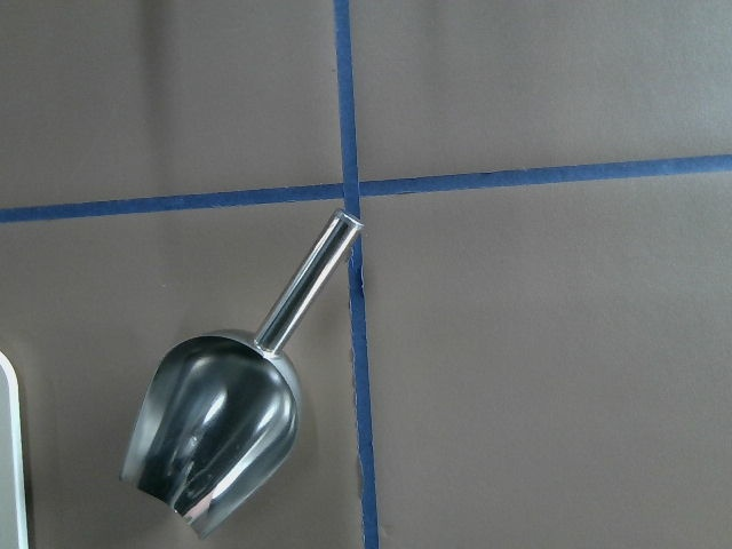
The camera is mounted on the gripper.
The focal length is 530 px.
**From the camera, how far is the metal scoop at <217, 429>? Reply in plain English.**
It's about 32.9 cm away.

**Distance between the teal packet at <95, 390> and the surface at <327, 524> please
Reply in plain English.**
I don't see any teal packet in this image.

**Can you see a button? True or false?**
false

